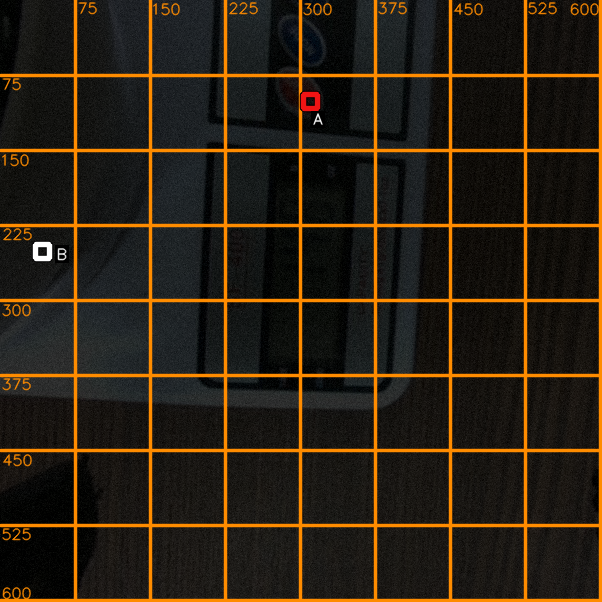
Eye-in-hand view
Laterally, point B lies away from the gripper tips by five centimetres left.
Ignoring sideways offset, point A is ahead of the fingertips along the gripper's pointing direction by nine centimetres.
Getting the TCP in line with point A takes one centimetre left and six centimetres up.
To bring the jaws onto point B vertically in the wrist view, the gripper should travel four centimetres up.
